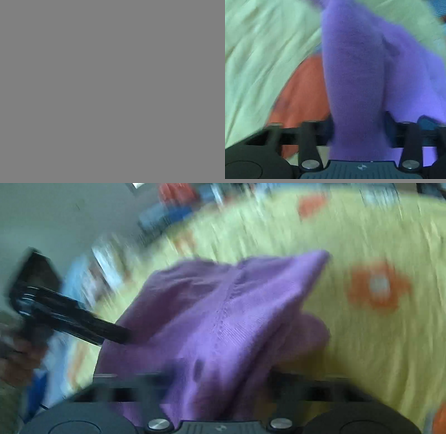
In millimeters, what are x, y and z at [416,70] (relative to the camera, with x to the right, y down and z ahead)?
(84, -19, 162)

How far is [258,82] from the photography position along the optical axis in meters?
0.226

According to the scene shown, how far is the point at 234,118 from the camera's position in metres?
0.198

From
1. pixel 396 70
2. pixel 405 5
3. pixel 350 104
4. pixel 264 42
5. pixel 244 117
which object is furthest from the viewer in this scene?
pixel 405 5

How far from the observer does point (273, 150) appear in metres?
0.073

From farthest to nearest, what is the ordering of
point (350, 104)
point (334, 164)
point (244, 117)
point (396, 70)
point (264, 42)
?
point (264, 42), point (244, 117), point (396, 70), point (350, 104), point (334, 164)

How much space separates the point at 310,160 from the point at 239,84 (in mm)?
190

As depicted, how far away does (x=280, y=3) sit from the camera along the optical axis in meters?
0.258

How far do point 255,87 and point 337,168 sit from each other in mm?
199

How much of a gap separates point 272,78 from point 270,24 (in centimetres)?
8.6

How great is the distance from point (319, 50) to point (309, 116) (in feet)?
0.368

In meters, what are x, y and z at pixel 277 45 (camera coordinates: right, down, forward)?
(-0.091, -0.066, 0.249)

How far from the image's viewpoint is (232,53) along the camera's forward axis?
0.679 feet

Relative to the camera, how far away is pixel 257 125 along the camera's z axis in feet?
0.705

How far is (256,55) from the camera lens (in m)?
0.228

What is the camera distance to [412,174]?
0.174 ft

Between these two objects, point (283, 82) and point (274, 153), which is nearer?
point (274, 153)

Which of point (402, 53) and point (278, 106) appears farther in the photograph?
point (278, 106)

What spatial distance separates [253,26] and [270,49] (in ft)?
0.154

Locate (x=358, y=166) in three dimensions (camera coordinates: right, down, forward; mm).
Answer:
(8, 31, 63)

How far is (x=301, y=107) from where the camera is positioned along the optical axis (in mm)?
256

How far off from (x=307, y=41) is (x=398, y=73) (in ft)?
0.578

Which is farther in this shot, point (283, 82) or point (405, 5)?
point (405, 5)
